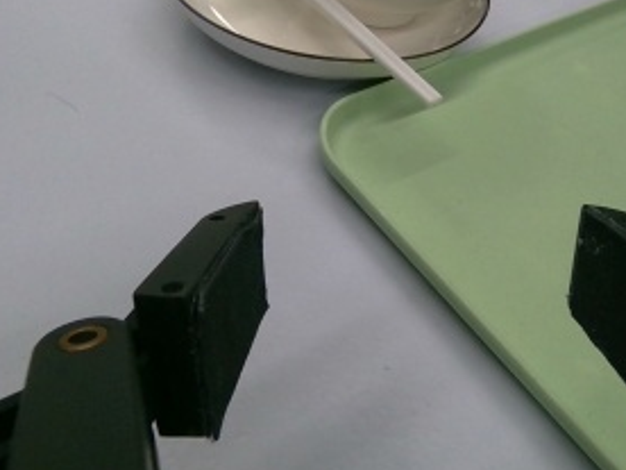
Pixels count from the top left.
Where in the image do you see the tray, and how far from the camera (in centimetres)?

(615, 162), 23.6 cm

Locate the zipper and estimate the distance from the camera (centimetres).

Not found

